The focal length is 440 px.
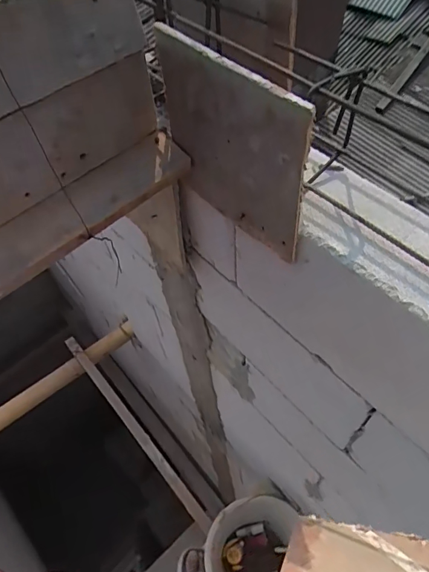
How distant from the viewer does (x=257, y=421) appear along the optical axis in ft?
4.432

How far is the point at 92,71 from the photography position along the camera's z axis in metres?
0.390

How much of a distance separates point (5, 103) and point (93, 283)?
1.692 m

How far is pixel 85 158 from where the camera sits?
0.454 metres

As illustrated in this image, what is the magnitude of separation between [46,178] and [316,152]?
0.277m

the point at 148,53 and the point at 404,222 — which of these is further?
the point at 148,53

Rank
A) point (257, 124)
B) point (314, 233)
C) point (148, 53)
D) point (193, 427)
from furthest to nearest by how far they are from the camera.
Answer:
point (193, 427), point (148, 53), point (314, 233), point (257, 124)

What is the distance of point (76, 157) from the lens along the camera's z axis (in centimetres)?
44.7

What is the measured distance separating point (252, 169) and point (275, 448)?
3.832ft

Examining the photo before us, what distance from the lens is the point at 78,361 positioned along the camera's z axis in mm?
1536

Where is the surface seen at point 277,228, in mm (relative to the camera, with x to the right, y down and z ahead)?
(63, -57, 443)

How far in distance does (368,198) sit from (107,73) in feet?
0.904

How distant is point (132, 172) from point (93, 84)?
9.6 centimetres

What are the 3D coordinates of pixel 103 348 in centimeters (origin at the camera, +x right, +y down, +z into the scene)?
(-40.7, 22.8, 161.9)

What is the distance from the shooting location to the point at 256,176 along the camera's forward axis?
0.425 metres

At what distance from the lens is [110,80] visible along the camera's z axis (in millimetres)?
413

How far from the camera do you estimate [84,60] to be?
376 mm

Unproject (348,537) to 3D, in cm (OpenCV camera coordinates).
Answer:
(11.7, 21.9, 38.6)

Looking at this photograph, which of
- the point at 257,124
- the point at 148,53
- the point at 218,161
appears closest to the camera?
the point at 257,124

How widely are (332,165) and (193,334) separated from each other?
570 mm

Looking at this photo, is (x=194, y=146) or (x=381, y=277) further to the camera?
(x=194, y=146)

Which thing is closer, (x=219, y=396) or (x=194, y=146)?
(x=194, y=146)

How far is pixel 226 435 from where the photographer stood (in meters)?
1.399
